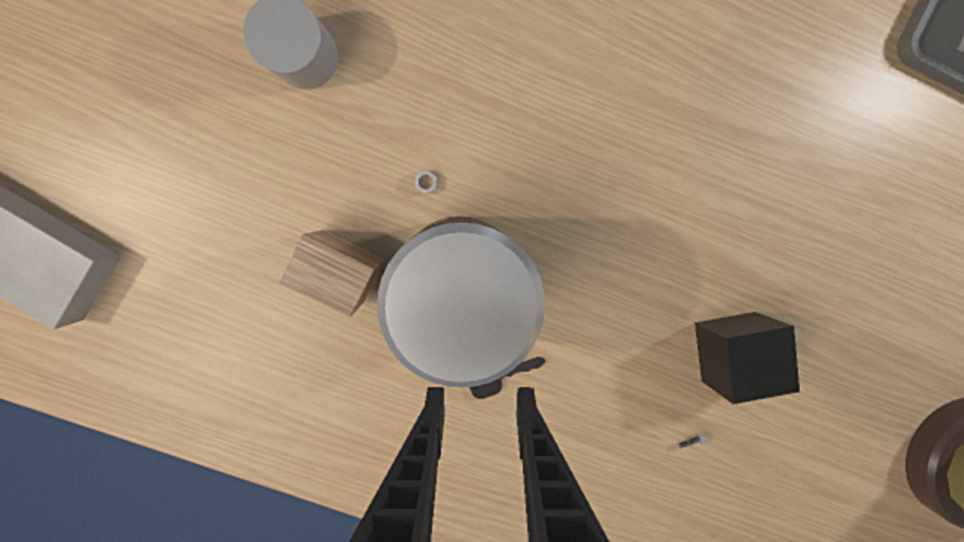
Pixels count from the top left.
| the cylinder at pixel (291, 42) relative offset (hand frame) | 99 millimeters to the left, 108 millimeters up, 157 millimeters forward |
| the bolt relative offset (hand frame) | 144 millimeters to the right, 138 millimeters down, 137 millimeters forward |
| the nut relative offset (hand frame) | 39 millimeters to the left, 31 millimeters up, 175 millimeters forward |
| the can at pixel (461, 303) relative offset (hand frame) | 8 millimeters to the left, 5 millimeters up, 61 millimeters forward |
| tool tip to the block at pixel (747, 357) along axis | 122 millimeters |
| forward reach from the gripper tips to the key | 144 millimeters |
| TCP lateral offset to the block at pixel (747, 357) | 157 millimeters to the right |
